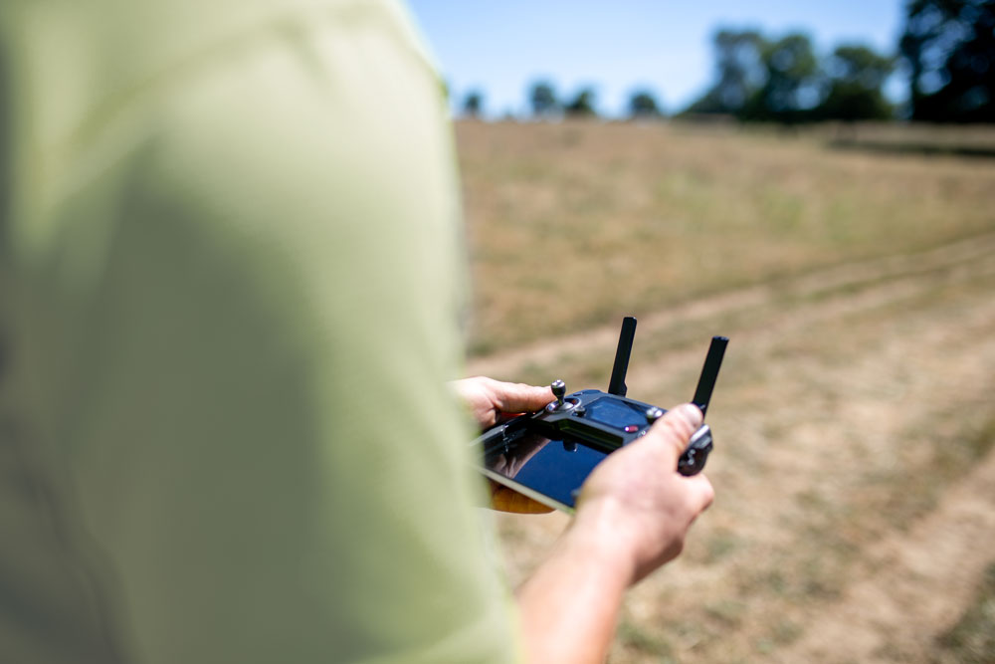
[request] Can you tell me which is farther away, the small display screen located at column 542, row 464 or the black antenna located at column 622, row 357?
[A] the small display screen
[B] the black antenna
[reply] B
